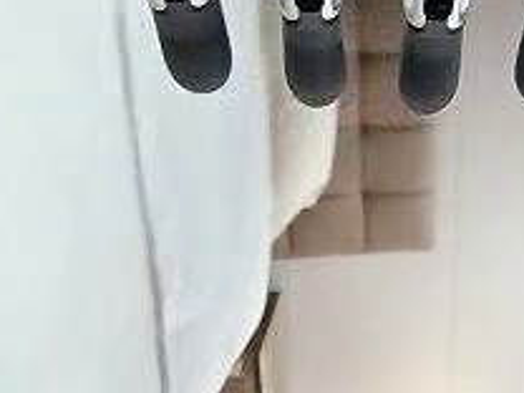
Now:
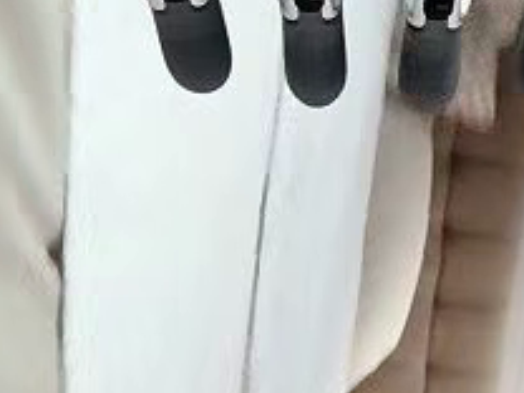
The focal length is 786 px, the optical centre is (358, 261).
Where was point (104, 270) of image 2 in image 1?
out of view
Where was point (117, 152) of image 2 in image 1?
out of view
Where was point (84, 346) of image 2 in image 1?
out of view
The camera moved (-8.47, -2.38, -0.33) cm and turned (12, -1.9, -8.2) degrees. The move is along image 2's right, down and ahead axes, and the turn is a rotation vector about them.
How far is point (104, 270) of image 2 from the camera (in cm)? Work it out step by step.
Same point in image 1: out of view, so can't triangulate
Estimated depth: about 51.0 cm
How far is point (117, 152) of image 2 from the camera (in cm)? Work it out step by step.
Same point in image 1: out of view, so can't triangulate
Estimated depth: about 50.7 cm
